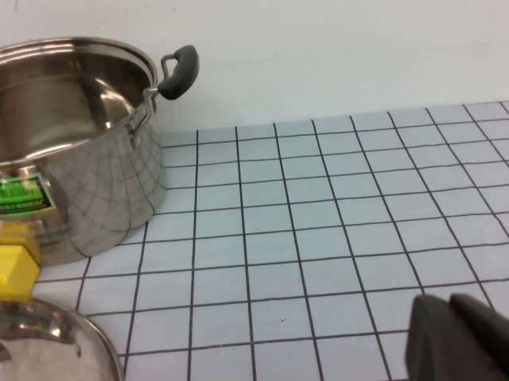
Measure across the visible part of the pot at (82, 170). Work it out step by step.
Physical span ≈ 20.9 cm
Edges: (99, 39), (99, 252)
Span in pixels = 252 - 39 = 213 px
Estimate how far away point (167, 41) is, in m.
0.54
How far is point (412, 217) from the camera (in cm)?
47.5
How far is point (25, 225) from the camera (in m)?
0.39
